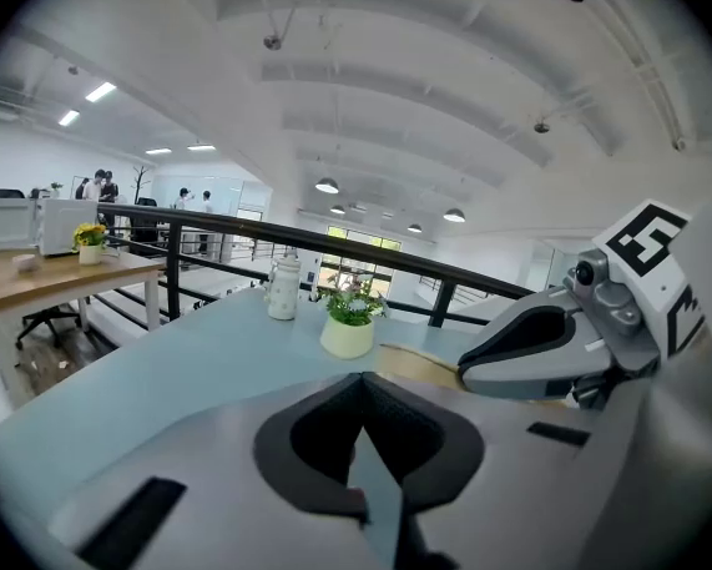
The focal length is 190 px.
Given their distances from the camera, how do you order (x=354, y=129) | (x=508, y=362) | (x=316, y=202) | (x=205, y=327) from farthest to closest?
(x=316, y=202)
(x=354, y=129)
(x=205, y=327)
(x=508, y=362)

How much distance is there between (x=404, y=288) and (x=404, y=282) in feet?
0.69

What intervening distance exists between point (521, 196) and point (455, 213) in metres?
1.55

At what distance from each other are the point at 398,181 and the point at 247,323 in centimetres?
529.5

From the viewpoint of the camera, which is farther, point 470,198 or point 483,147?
point 470,198

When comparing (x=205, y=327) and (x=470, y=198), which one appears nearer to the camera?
(x=205, y=327)

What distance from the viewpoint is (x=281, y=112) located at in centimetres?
285.4

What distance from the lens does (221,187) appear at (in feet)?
13.41

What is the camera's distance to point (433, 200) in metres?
4.96

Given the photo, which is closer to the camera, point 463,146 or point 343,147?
point 463,146

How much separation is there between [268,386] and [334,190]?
4098 mm

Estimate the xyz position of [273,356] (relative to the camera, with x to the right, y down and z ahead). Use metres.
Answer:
(-0.166, 0.144, 0.350)

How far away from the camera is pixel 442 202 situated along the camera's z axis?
494.4 centimetres

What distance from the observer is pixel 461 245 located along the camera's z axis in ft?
17.07

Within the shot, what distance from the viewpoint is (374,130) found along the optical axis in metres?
3.16

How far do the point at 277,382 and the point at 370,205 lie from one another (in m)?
6.01

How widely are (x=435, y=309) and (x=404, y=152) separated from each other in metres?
4.19

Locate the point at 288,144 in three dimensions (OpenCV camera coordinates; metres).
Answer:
(-1.656, -3.420, 3.773)

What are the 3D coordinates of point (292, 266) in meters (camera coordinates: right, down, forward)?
(-0.170, -0.050, 0.487)

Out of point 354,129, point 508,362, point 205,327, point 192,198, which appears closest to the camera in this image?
point 508,362

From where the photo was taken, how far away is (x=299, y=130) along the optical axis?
339.4cm

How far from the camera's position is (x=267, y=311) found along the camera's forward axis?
536 millimetres

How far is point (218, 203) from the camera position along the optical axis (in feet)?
13.70
